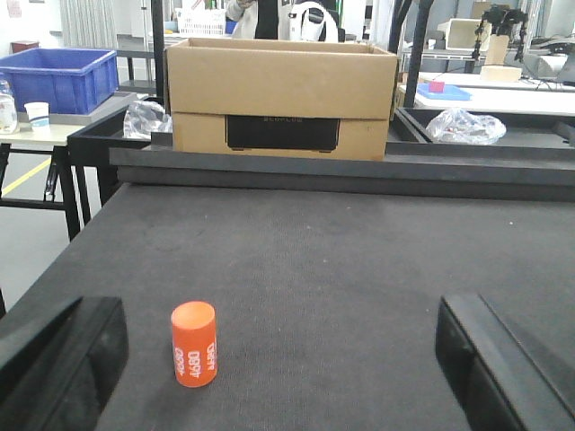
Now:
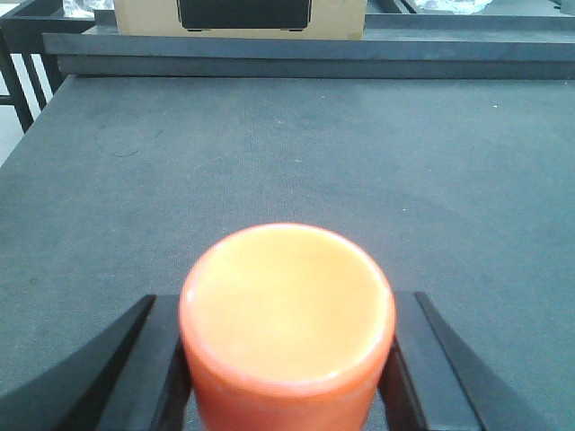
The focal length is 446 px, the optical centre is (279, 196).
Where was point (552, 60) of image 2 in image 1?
[563, 184]
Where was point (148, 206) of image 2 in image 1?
[187, 294]
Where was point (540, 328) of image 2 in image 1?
out of view
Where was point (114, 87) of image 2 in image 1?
[163, 194]
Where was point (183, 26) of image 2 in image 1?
[228, 145]
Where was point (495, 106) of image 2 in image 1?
[511, 223]
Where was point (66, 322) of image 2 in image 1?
hidden
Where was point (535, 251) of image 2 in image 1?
[558, 355]
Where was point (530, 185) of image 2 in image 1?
[549, 294]
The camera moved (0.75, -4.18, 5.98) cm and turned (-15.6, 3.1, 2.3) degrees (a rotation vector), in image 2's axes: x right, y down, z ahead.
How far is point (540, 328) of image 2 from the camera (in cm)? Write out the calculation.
Match in image 1: out of view, so can't triangulate
Depth ~ 45.3 cm
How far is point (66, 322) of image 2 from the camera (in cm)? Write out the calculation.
Match in image 1: hidden, so can't triangulate
Depth ~ 44.2 cm
